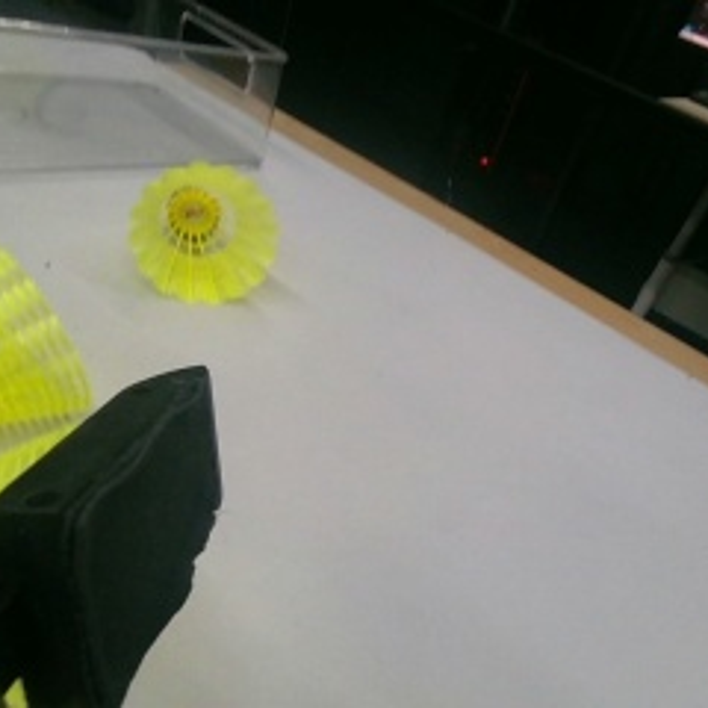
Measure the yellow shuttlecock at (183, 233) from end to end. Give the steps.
Actual size ≈ 6.4 cm
Edges: (131, 233), (275, 233)
Apparent size = 275 - 131 = 144 px
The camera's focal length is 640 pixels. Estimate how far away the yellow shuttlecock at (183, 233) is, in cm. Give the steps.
Depth = focal length · actual size / apparent size = 640 · 6.4 / 144 = 28.4 cm
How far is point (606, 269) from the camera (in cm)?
169.8
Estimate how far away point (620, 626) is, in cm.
22.8
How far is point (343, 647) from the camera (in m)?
0.19
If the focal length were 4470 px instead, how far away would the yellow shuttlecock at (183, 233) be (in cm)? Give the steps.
Depth = focal length · actual size / apparent size = 4470 · 6.4 / 144 = 198.7 cm
